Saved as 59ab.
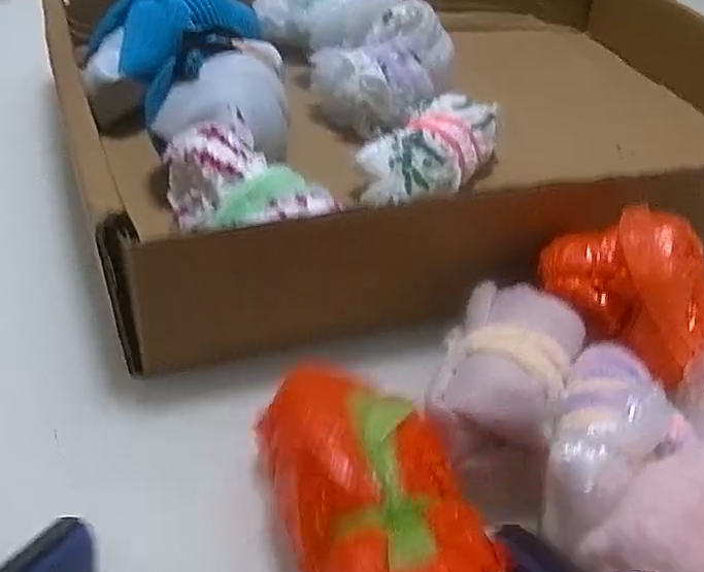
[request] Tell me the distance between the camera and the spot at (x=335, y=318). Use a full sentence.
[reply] The depth of the spot at (x=335, y=318) is 8.5 inches.
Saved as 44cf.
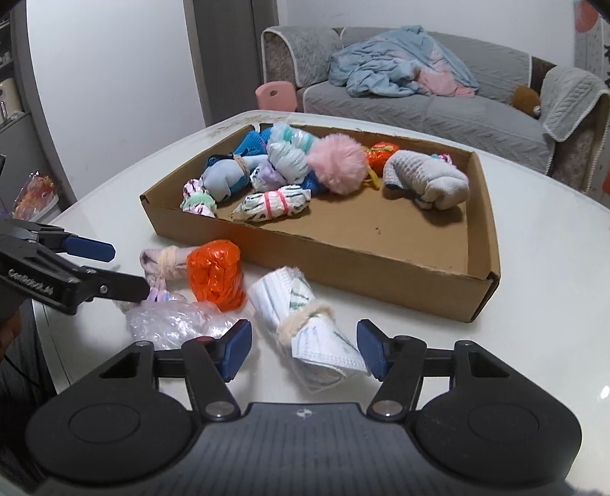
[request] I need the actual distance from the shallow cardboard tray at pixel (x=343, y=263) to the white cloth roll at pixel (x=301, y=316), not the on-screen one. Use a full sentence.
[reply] The segment joining the shallow cardboard tray at pixel (x=343, y=263) and the white cloth roll at pixel (x=301, y=316) has a length of 2.8 inches.
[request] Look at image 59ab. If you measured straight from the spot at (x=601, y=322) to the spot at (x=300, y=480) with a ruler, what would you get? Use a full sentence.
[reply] The straight-line distance between the spot at (x=601, y=322) and the spot at (x=300, y=480) is 4.0 inches.
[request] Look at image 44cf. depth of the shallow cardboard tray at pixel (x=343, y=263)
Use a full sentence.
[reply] The shallow cardboard tray at pixel (x=343, y=263) sits 7.6 inches from the camera.
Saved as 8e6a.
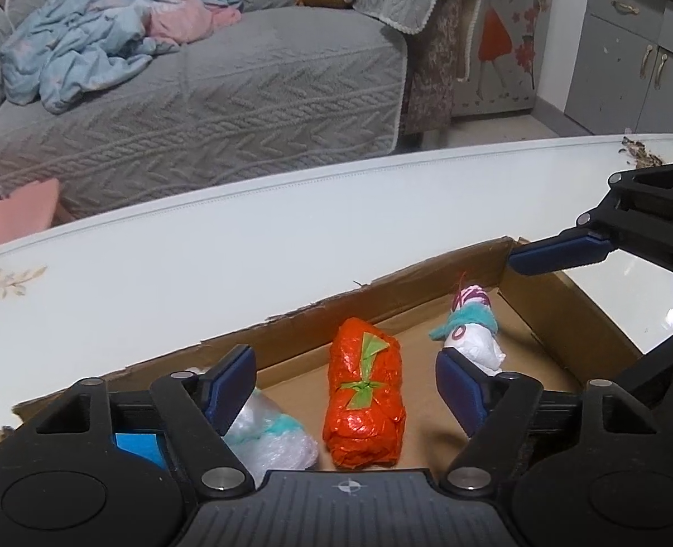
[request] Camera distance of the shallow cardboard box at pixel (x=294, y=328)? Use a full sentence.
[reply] From the lens, the shallow cardboard box at pixel (x=294, y=328) is about 8.7 inches away.
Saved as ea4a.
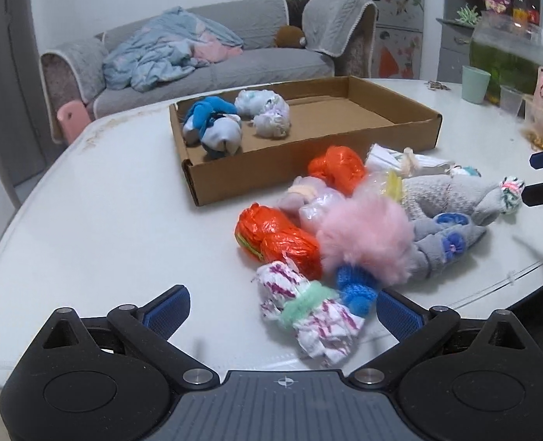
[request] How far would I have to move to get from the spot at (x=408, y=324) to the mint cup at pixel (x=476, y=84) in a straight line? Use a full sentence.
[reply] The 3D distance between the spot at (x=408, y=324) and the mint cup at pixel (x=476, y=84) comes to 27.5 inches.
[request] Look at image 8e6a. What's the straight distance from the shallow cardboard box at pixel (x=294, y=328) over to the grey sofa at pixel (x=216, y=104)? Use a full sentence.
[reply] The shallow cardboard box at pixel (x=294, y=328) and the grey sofa at pixel (x=216, y=104) are 34.1 inches apart.
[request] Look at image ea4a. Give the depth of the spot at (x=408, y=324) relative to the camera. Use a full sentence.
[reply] The spot at (x=408, y=324) is at a depth of 4.0 inches.
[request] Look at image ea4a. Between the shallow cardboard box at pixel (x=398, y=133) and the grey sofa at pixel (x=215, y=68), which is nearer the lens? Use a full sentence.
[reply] Depth-wise, of the grey sofa at pixel (x=215, y=68) and the shallow cardboard box at pixel (x=398, y=133), the nearer is the shallow cardboard box.
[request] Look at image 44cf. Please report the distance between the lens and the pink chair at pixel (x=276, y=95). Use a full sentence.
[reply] In camera coordinates, the pink chair at pixel (x=276, y=95) has a depth of 44.3 inches.
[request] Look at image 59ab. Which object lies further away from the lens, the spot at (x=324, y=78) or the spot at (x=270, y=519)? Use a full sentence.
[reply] Checking the spot at (x=324, y=78) against the spot at (x=270, y=519), the farther from the camera turns out to be the spot at (x=324, y=78).
